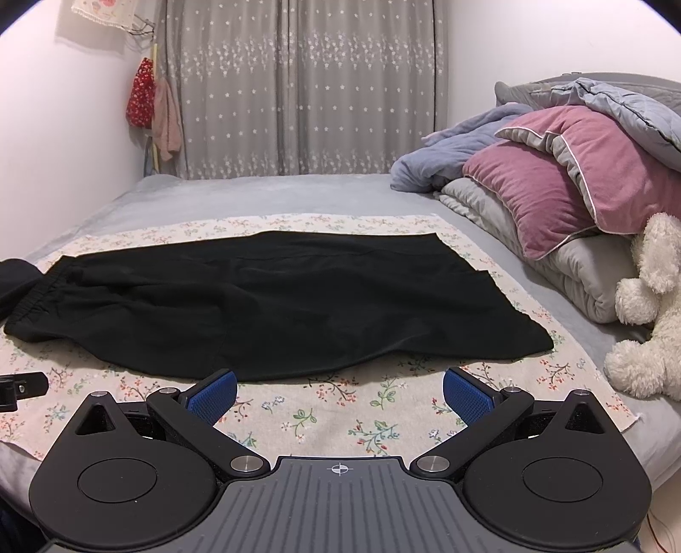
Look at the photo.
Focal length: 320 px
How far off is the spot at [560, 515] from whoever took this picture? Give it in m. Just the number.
0.035

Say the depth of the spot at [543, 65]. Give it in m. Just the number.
0.985

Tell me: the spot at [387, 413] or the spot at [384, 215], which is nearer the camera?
spot at [387, 413]

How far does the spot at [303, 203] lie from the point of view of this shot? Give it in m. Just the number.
0.987

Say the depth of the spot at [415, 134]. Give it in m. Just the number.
2.080

